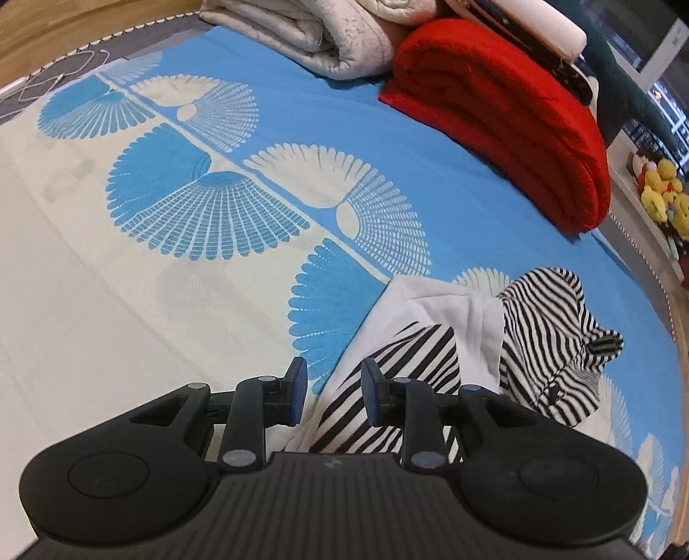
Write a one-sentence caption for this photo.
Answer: A black gripper reaches over a bed where clothing lies on a patterned sheet near folded bedding.
The garment @ (435,314) — depth, in inches? A rough figure will do. Leave out the unit.
Answer: 14
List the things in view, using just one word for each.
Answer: gripper, garment, sheet, blanket, bed, toys, window, cable
Depth of the surface at (150,270) from the viewer, in inches? A rough figure will do. Leave out the unit.
Answer: 11
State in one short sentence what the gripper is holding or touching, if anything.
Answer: The gripper's jaws are open and it isn't holding anything.
Find the depth of the bed @ (128,280). Use inches. A rough figure will do. Leave out the unit.
Answer: 10
Compute the depth of the folded red blanket @ (516,125) in camera coordinates. Use inches. A rough figure will do. Leave out the unit.
Answer: 20
